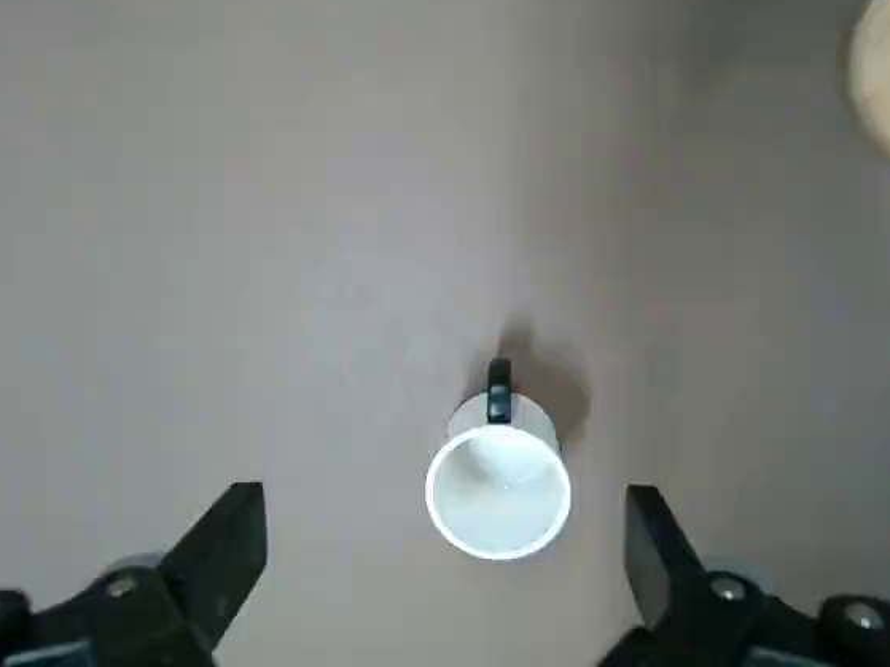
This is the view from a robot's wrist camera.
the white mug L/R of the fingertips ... right
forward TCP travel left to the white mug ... 31.8 centimeters
